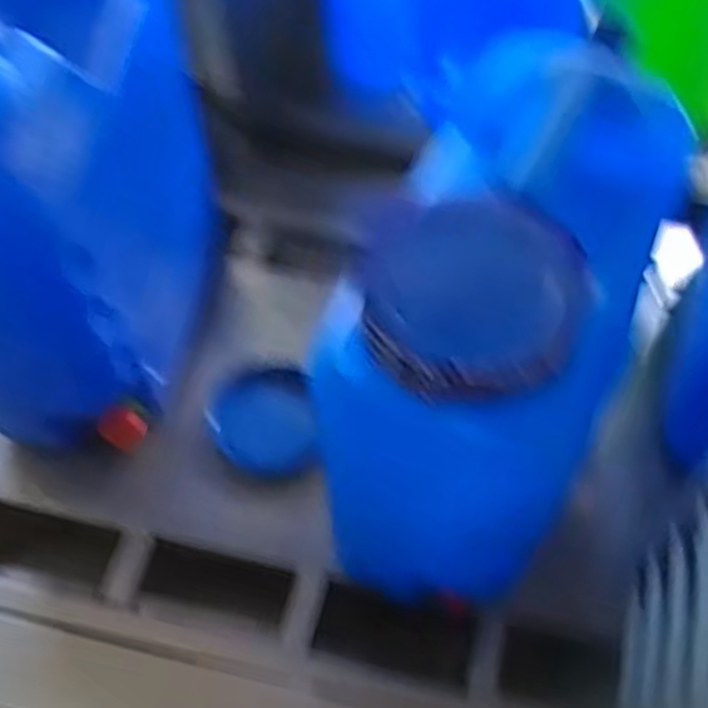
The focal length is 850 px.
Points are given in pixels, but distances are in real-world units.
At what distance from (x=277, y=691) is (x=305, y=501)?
8.42 inches

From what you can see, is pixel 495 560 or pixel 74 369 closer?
pixel 495 560

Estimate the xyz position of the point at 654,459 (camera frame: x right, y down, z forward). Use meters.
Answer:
(0.312, 0.110, 0.864)

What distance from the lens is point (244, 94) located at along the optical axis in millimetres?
1032

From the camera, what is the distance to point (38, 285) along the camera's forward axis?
64.8 centimetres

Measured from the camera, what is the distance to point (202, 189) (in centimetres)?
91.0

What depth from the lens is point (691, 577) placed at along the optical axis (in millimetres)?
626

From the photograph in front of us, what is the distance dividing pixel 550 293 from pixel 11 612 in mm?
653

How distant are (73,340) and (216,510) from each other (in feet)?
0.73

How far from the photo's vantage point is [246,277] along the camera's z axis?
1.03 meters

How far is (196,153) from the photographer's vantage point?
2.860ft

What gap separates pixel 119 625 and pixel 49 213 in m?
0.45

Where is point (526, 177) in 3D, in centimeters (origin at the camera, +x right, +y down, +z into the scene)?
(10.3, -10.4, 51.5)

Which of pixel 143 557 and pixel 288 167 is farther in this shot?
pixel 288 167

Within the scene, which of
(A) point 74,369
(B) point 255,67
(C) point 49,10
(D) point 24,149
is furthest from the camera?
(B) point 255,67

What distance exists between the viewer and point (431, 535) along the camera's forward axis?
646 millimetres

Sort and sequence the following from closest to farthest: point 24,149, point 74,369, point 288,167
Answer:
1. point 24,149
2. point 74,369
3. point 288,167

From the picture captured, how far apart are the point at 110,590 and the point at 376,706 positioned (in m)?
0.28

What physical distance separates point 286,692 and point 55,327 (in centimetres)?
43.0

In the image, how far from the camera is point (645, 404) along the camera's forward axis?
875 mm

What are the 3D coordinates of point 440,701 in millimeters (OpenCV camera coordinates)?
(86, 345, 816)

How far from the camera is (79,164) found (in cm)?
63.5

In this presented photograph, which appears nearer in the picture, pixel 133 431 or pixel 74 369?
pixel 74 369
